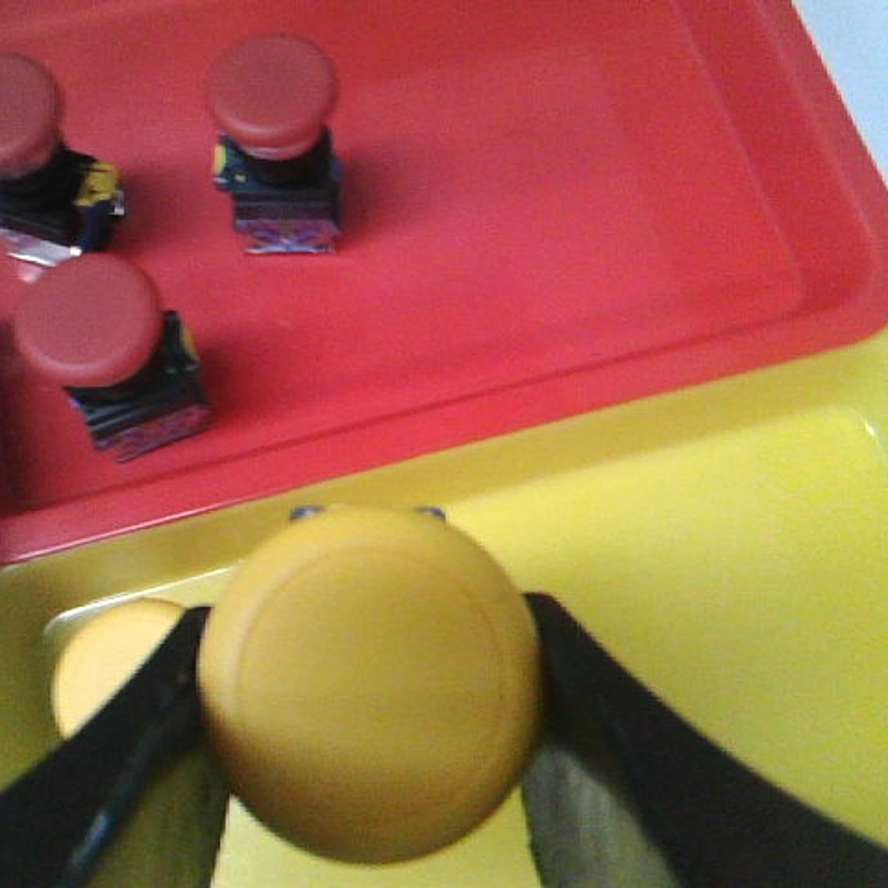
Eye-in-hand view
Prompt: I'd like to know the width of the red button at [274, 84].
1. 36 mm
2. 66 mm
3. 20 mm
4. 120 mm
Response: 1. 36 mm

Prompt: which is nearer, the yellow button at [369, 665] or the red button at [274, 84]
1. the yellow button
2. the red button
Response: 1. the yellow button

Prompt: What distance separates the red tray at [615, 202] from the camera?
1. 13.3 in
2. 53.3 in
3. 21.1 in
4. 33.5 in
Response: 1. 13.3 in

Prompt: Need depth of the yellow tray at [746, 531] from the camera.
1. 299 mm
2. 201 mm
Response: 1. 299 mm

